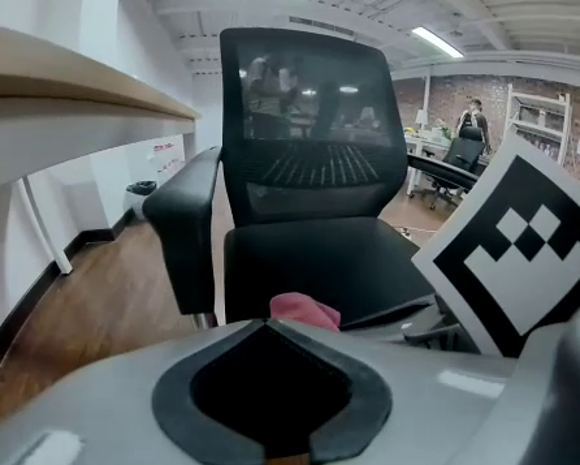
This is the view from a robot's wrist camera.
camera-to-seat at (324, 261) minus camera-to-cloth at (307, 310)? 23.7 cm
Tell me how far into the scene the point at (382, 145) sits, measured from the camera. 49.0 cm
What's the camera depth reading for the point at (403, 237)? 53.1 cm
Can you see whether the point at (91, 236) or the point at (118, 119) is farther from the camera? The point at (91, 236)
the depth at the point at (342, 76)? 44.5 cm
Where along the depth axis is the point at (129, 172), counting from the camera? 129.1 cm
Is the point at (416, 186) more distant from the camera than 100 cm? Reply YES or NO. YES
